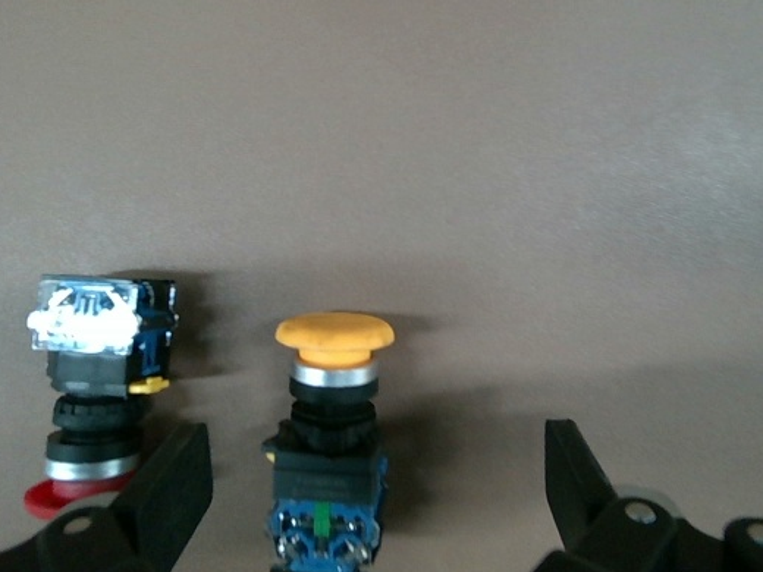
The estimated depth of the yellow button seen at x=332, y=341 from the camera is 7.1 inches.
